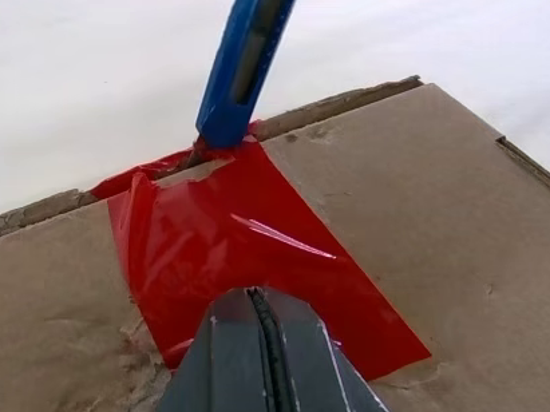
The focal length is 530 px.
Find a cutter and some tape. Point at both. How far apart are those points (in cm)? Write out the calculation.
Cutter: pixel (249, 46), depth ≈ 12.2 cm
Tape: pixel (242, 238), depth ≈ 11.6 cm
Difference in the image plane ≈ 4.5 cm
Depth difference = 12.2 − 11.6 = 0.6 cm
Straight-line distance = √(difference in the image plane² + depth difference²) = √(4.5² + 0.6²) = 4.5 cm
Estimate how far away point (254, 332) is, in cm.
7.2
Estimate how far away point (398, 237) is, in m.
0.12
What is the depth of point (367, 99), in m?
0.15
